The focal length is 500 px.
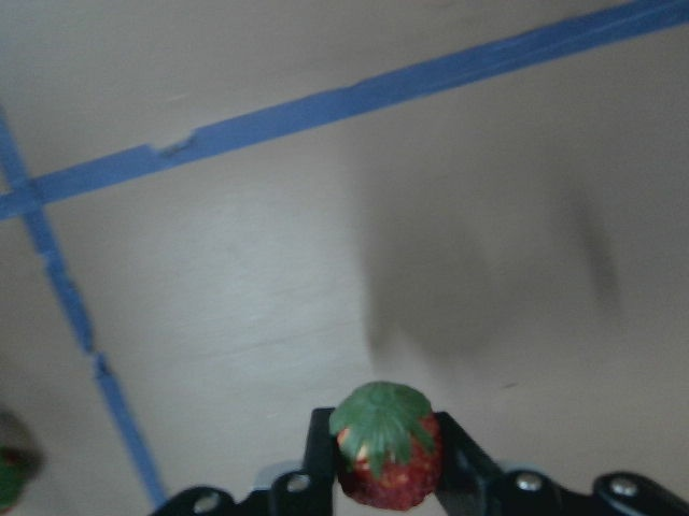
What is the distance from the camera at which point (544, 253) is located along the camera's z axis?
165mm

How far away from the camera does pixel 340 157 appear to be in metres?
0.17

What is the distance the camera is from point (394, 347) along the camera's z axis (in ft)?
0.59

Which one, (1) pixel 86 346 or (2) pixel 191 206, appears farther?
(1) pixel 86 346

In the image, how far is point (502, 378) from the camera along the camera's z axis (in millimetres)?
179

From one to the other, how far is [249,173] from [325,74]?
0.136ft

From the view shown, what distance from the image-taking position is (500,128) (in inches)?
6.15

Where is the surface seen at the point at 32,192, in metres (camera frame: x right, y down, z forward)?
(-0.115, -0.024, 0.182)

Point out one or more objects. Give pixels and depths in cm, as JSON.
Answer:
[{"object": "green leafy cap", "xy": [387, 445], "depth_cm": 12.0}]

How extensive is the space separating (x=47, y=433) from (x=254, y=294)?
0.12m

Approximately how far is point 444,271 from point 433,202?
0.079 ft

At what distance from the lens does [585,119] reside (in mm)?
152

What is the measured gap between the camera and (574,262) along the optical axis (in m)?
0.17

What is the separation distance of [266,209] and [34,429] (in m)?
0.14

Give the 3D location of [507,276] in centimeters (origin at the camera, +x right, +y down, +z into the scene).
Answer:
(5.5, 0.6, 16.9)

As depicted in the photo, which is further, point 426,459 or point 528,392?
point 528,392

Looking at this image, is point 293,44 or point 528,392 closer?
point 293,44

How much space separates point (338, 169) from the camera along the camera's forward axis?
0.546ft
